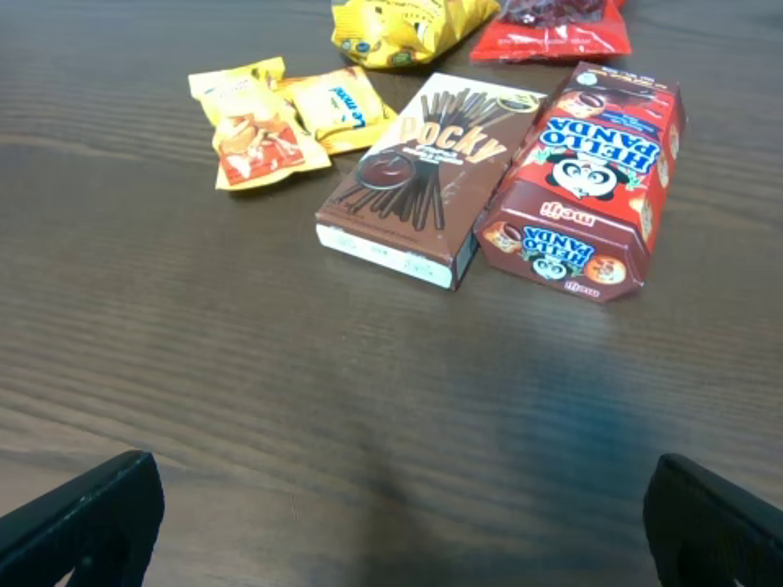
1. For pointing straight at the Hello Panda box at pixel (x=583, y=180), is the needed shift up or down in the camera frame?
up
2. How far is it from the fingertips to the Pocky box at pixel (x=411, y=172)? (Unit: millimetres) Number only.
211
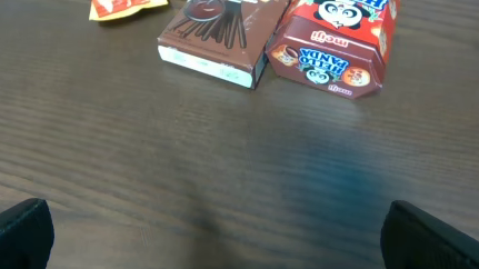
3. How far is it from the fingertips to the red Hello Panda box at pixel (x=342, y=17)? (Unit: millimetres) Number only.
197
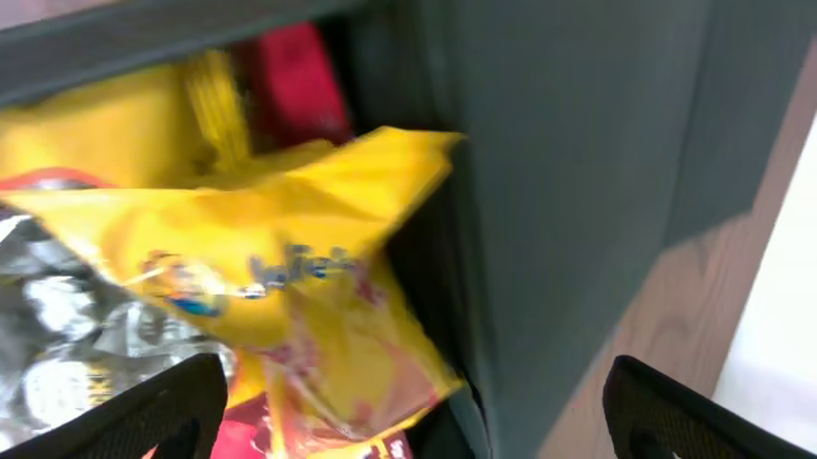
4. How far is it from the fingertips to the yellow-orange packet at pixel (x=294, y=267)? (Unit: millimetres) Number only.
39
